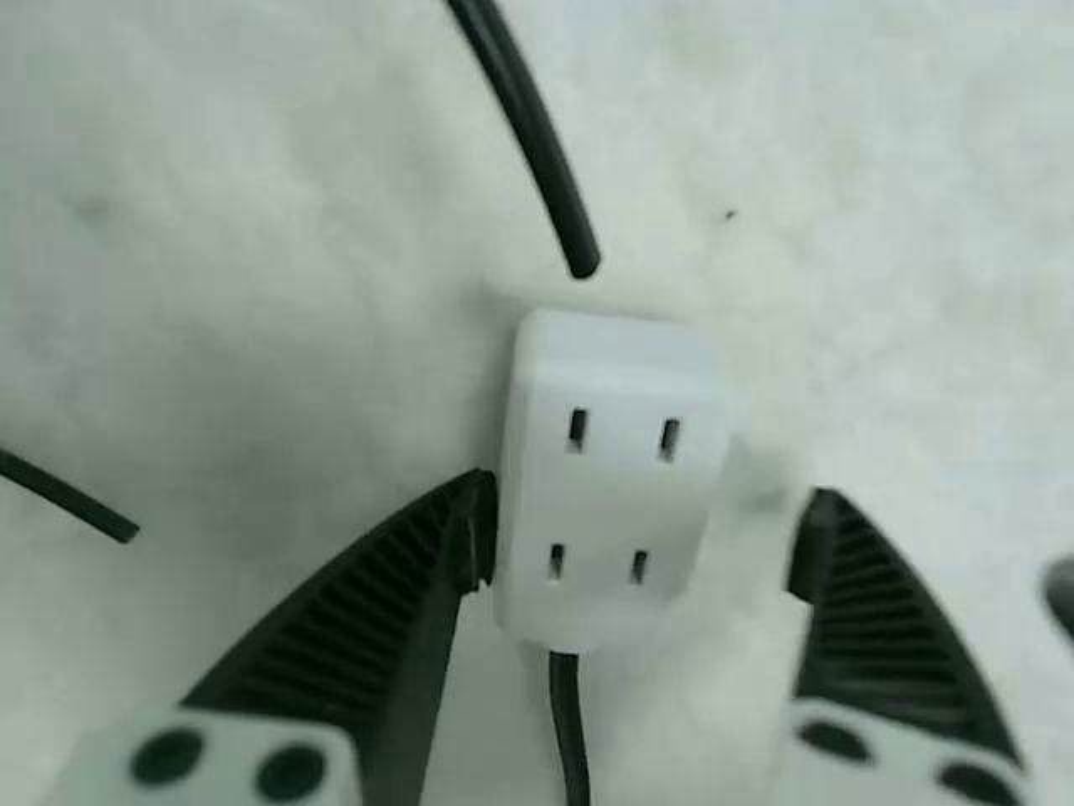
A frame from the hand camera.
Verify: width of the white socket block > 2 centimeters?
Yep.

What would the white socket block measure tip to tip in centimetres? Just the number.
6.2

